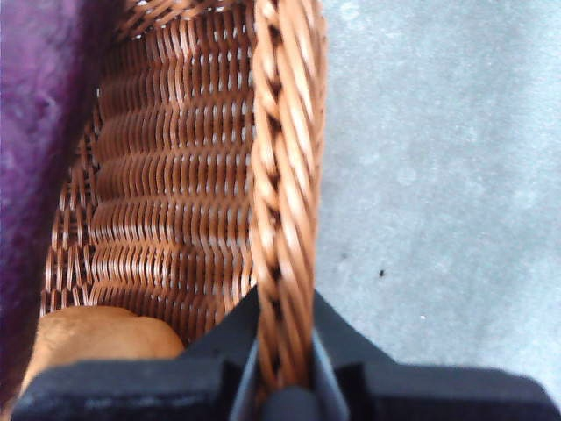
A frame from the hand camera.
Tell me how far into the scene the table at [456, 175] sits, measured from the camera. Use m.
0.222
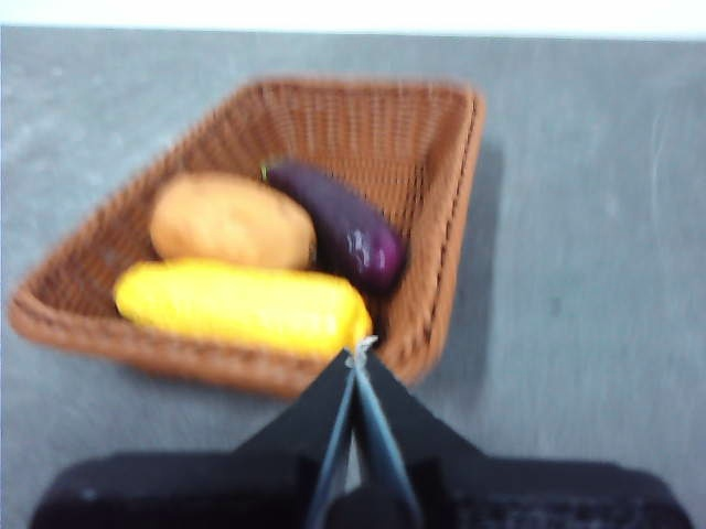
Tell me how far into the scene pixel [591, 334] sits, measured from the camera. Use m.
0.268
